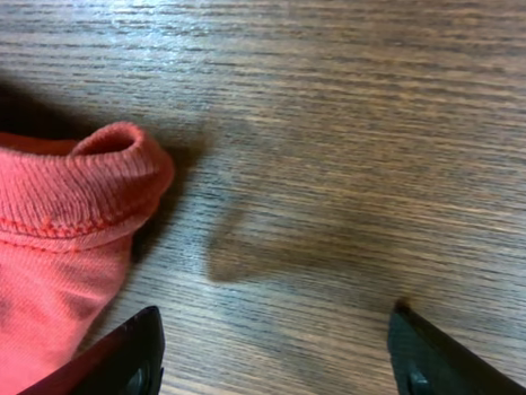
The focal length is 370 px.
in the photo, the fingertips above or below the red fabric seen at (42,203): below
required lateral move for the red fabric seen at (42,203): left
